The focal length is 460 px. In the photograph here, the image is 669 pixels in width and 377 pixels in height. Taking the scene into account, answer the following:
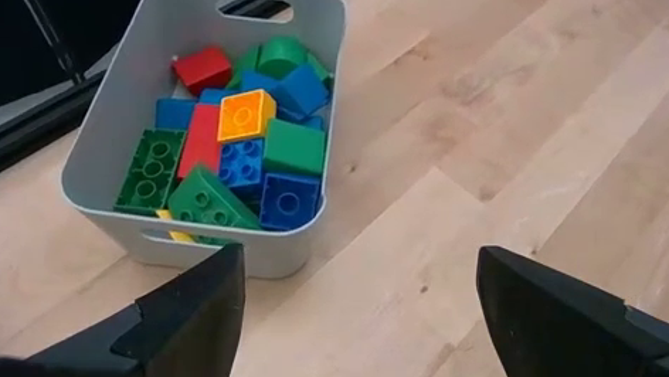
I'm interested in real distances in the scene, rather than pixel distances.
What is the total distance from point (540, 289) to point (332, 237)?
23.8cm

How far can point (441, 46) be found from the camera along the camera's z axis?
1.389 feet

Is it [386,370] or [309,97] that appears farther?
[309,97]

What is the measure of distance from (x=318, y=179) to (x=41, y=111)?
215mm

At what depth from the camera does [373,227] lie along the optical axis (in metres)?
0.322

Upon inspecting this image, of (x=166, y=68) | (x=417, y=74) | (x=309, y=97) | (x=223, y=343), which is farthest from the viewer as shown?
(x=417, y=74)

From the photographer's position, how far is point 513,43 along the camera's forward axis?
0.433 metres

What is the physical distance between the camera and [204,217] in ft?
0.900

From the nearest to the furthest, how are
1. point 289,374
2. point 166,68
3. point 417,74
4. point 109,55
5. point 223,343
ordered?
1. point 223,343
2. point 289,374
3. point 166,68
4. point 417,74
5. point 109,55

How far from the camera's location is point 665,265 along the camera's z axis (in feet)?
1.063

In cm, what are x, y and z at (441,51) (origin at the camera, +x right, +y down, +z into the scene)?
(9.6, -12.3, 41.9)

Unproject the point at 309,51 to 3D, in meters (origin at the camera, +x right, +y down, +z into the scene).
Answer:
(-0.020, -0.107, 0.360)

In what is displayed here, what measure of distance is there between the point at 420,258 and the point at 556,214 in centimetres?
11.0

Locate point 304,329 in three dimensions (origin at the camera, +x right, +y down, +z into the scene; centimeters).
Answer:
(-1.9, 8.7, 28.3)

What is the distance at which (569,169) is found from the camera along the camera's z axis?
361 mm

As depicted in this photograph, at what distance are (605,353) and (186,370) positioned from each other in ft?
0.206

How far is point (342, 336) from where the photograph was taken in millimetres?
282

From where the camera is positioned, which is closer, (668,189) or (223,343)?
(223,343)

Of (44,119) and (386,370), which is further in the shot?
(44,119)

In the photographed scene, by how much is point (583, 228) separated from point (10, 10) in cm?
144.0

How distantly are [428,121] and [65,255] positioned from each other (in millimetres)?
283

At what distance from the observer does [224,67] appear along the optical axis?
14.08 inches

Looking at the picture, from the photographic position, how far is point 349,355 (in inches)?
10.88
